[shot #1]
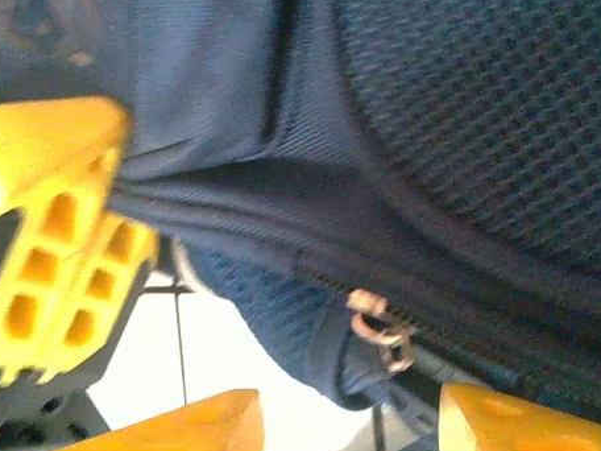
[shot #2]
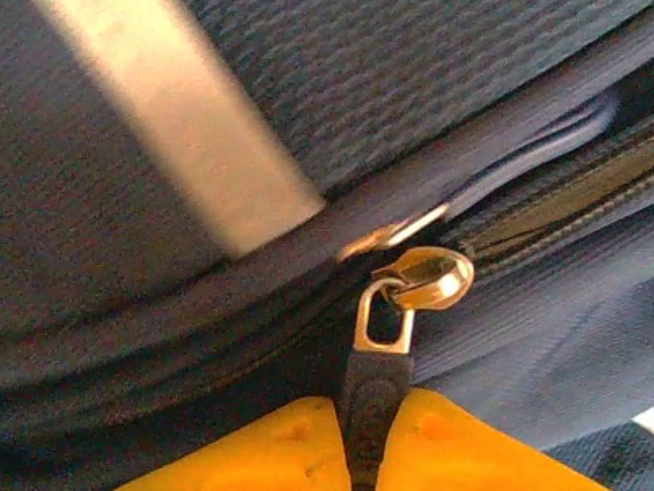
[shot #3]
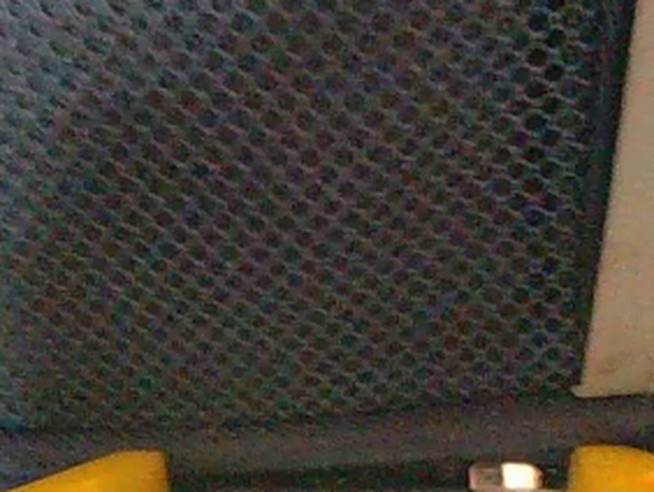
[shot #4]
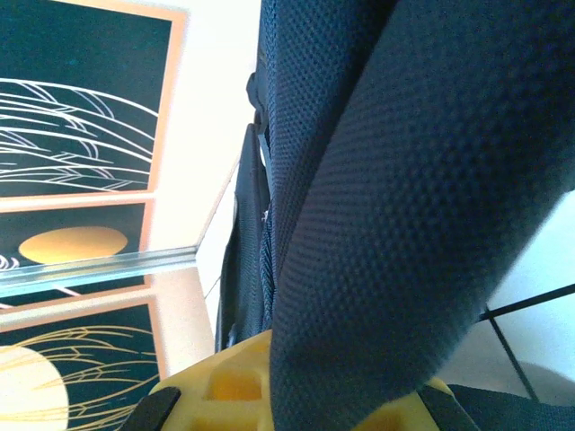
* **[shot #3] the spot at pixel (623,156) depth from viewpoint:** 80 mm
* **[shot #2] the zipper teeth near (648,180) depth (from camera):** 86 mm
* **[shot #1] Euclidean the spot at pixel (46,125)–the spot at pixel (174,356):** 137 mm
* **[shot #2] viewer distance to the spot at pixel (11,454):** 103 mm
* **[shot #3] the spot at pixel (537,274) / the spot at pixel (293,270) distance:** 24 mm
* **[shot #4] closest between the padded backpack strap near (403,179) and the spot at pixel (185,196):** the padded backpack strap near (403,179)
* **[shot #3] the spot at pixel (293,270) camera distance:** 91 mm
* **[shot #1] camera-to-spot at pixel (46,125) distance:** 125 mm
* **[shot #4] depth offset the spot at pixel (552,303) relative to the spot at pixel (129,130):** -270 mm
